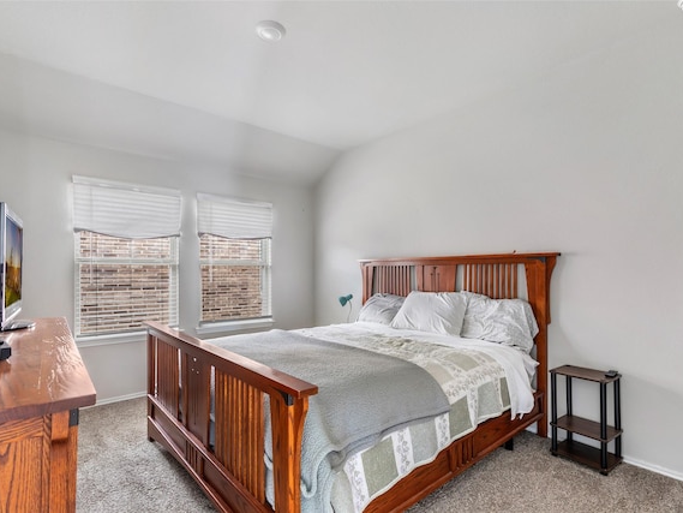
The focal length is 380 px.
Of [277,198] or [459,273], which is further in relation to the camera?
[277,198]

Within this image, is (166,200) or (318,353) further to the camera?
(166,200)

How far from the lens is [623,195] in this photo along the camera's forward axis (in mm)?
2491

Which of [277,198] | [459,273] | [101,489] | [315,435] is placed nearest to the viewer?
[315,435]

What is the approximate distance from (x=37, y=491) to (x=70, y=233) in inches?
127

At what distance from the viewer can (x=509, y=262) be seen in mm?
3013

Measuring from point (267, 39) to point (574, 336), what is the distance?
115 inches

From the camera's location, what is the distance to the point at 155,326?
268 centimetres

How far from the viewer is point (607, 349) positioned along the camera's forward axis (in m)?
2.55

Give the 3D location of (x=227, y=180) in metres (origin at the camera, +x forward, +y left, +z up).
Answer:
(4.40, 1.30, 0.87)

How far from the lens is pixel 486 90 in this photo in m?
3.10

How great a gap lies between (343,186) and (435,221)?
146cm

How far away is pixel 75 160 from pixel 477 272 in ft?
12.2

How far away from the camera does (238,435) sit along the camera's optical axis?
68.3 inches

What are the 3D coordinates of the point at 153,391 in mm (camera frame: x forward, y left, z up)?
(2770, 1349, -965)

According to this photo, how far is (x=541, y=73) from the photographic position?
284 centimetres

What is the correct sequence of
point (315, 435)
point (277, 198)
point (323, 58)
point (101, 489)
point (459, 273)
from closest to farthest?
1. point (315, 435)
2. point (101, 489)
3. point (323, 58)
4. point (459, 273)
5. point (277, 198)

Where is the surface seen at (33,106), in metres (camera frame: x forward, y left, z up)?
(3.05, 2.42, 1.18)

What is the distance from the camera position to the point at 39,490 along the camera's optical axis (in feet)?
2.86

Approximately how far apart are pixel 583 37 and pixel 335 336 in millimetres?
2683

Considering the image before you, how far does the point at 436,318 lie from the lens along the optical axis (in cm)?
309

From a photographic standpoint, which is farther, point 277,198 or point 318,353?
point 277,198

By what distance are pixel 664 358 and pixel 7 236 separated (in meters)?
3.50
